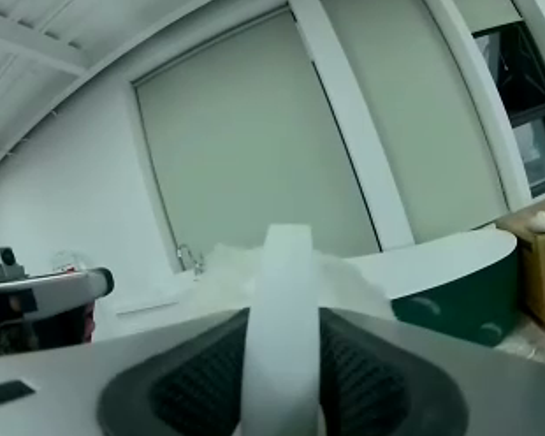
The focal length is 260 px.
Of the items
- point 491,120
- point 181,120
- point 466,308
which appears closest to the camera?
point 466,308

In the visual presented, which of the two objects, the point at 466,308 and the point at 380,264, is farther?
the point at 380,264

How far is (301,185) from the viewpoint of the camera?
1845 millimetres

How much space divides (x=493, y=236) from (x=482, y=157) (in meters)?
0.68

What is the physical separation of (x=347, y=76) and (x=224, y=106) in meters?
0.94

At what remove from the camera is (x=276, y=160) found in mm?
1856

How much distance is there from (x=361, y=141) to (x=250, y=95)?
88.5cm

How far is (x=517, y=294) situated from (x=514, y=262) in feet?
0.80

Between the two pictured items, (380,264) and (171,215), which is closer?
(380,264)

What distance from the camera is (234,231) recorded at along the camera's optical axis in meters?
2.01

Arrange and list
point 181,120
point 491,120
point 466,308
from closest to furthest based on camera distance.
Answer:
point 466,308, point 491,120, point 181,120

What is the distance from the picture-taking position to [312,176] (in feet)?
5.96

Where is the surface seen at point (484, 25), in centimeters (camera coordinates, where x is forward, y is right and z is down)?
(131.5, 160.7, -139.9)

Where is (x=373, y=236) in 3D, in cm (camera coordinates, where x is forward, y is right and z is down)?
(178.6, 69.9, 14.2)

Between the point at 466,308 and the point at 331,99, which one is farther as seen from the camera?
the point at 331,99

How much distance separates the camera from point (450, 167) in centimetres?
157.8

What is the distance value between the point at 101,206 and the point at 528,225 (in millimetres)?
2928

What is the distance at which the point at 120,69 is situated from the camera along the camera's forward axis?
1875 mm

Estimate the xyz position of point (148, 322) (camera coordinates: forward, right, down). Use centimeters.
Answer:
(158.7, -77.0, 66.7)

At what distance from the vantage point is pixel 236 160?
192.5 cm

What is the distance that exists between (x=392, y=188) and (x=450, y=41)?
1.15 m

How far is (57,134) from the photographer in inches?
84.75

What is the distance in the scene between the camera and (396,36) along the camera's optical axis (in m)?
1.49
